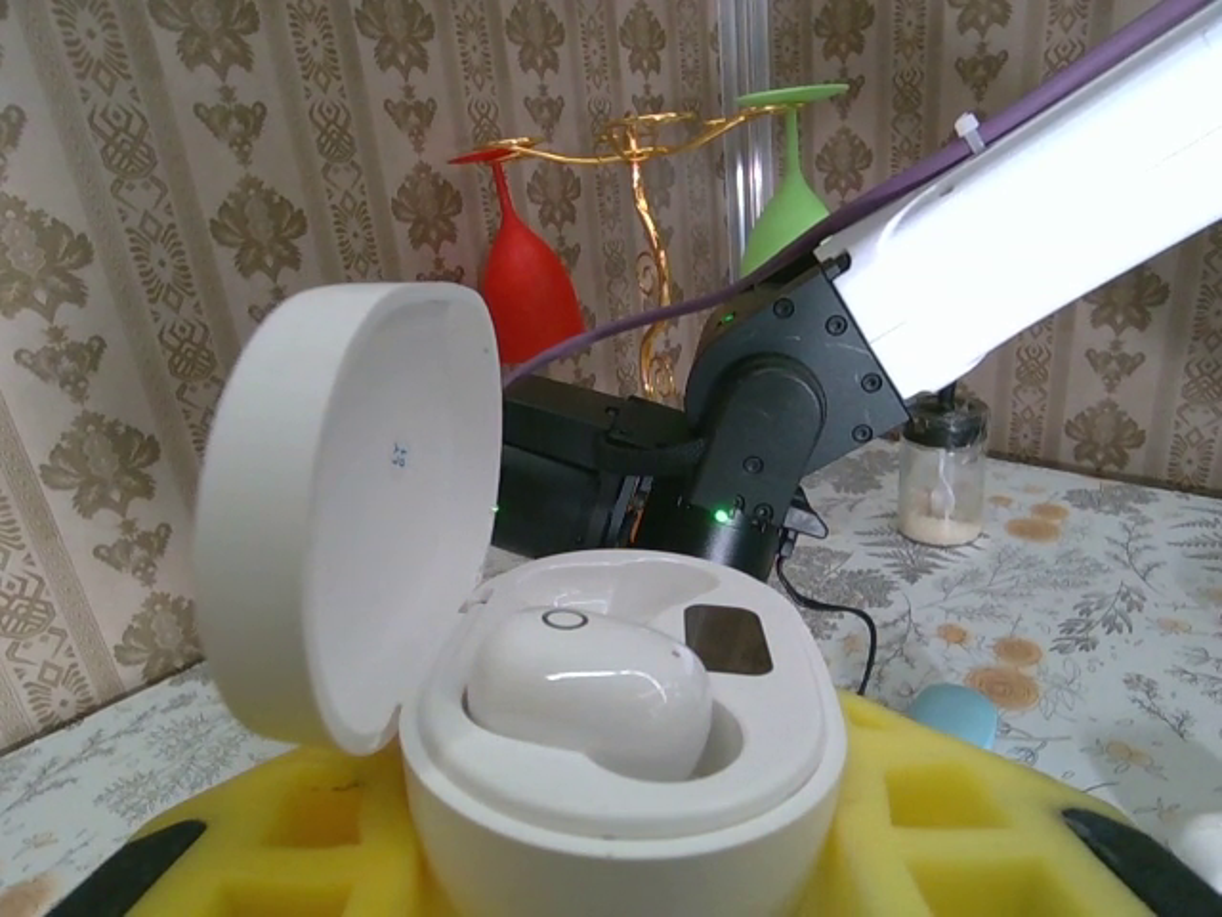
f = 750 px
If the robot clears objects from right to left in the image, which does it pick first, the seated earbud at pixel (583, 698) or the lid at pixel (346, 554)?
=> the seated earbud
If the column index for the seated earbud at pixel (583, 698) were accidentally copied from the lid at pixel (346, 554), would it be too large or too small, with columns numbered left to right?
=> too small
